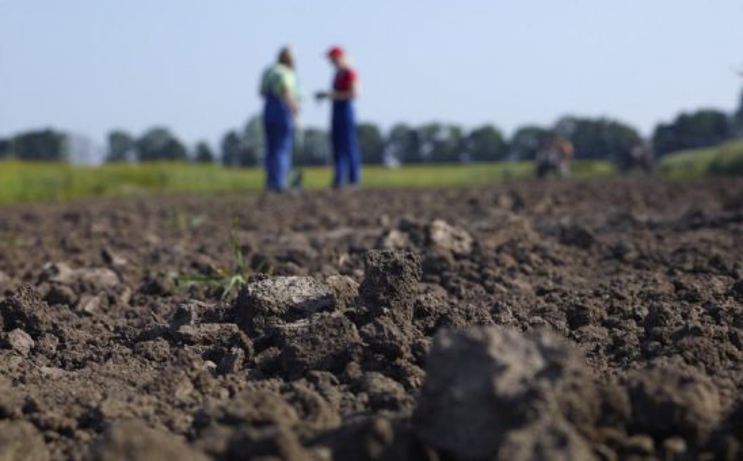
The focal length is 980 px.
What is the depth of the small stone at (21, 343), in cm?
296.3
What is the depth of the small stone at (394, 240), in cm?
518.0
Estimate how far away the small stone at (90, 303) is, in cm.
375.0
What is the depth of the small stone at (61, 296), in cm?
382.7
